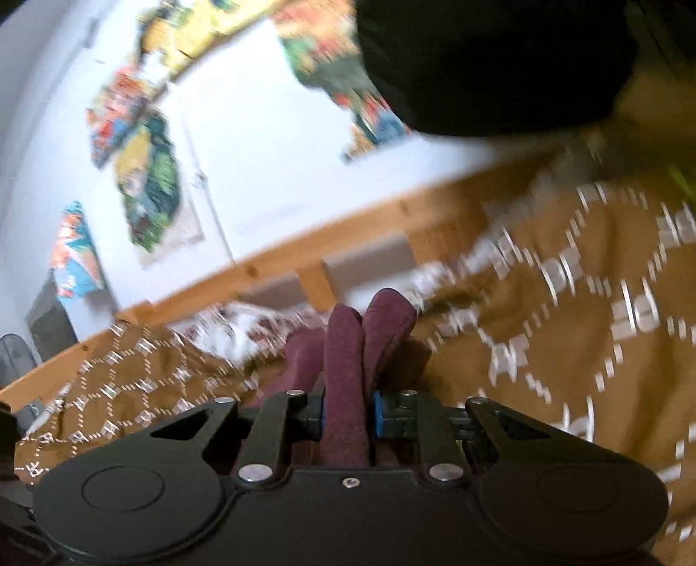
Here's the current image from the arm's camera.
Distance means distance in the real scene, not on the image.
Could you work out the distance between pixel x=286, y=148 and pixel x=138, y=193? about 45.6 cm
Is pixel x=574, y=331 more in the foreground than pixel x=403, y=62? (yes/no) yes
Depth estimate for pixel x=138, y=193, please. about 67.9 cm
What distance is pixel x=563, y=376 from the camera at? about 16.1 cm
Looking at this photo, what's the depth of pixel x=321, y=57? about 47.0 cm
